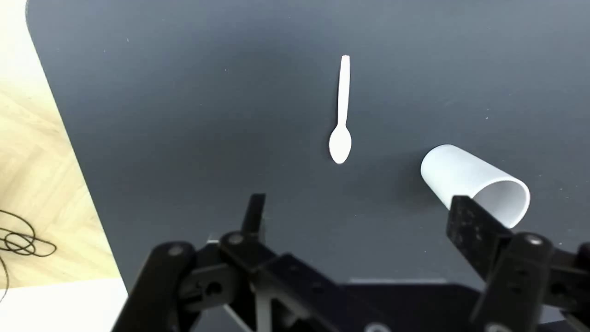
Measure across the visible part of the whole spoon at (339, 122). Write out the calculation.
Real span ≈ 13.4 cm
Edges: (339, 68), (339, 163)
Span in the image = 163 - 68 = 95 px
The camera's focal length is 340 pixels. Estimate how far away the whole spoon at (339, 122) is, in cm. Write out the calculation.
Distance from the camera = focal length × real span / span in the image = 340 × 13.4 / 95 = 48.0 cm
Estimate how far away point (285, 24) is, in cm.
41.1
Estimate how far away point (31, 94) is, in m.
1.13
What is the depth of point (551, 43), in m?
0.47
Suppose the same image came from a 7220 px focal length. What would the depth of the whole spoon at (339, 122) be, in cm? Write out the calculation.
Distance from the camera = focal length × real span / span in the image = 7220 × 13.4 / 95 = 1018.4 cm
